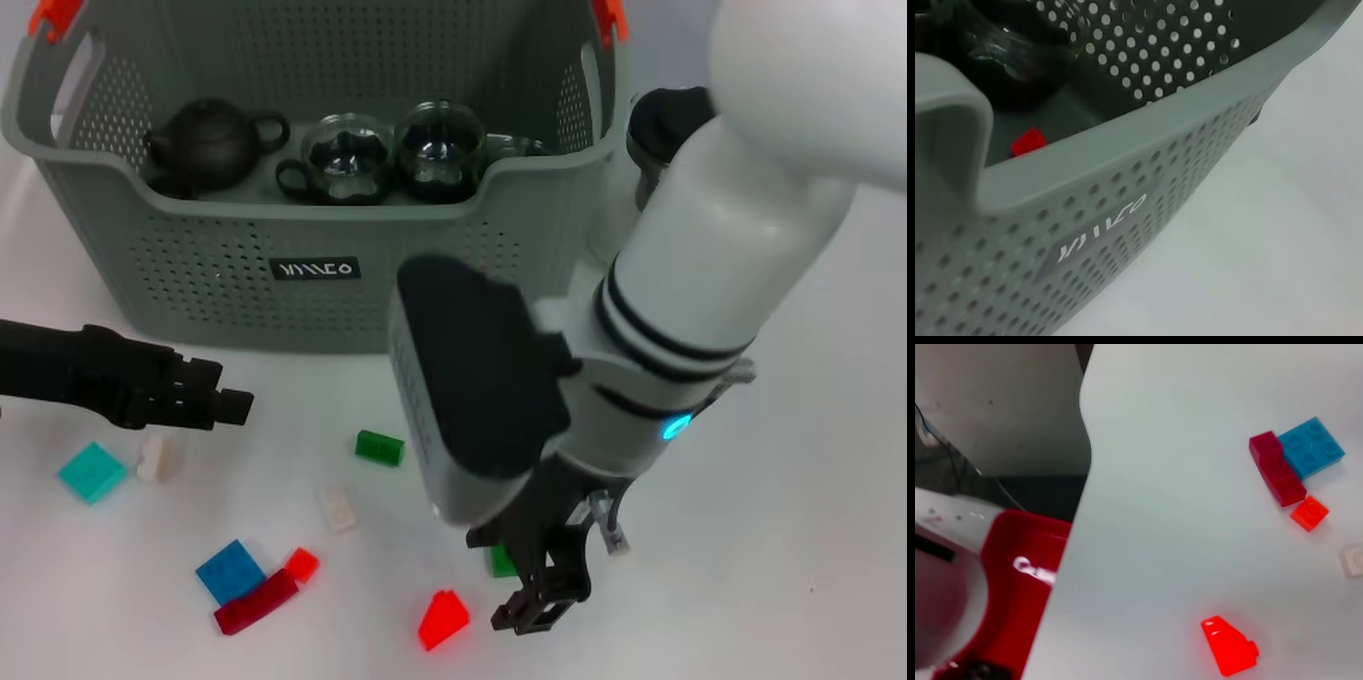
Query: Which is more close to camera, point (1347, 204) or point (1051, 201)?
Result: point (1051, 201)
Query: Which is more close to camera, point (1274, 299) or point (1000, 245)?
Result: point (1000, 245)
Query: Which is more close to camera, point (1115, 265) or point (1357, 299)?
Result: point (1115, 265)
Query: How much distance separates the camera from point (953, 199)?
Result: around 13.7 cm
